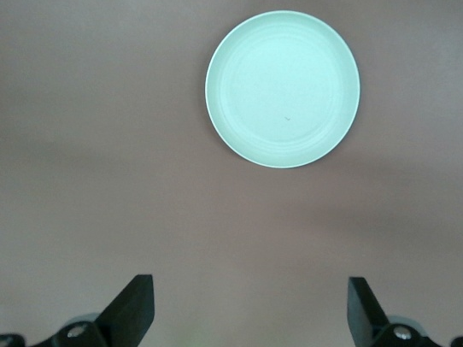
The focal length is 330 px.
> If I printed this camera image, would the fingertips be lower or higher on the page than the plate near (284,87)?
Lower.
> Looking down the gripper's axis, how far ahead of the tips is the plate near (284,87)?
345 mm.
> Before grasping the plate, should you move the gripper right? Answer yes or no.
Yes.
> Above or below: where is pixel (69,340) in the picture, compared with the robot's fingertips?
Below.
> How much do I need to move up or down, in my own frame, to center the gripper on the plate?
Up by 134 mm.
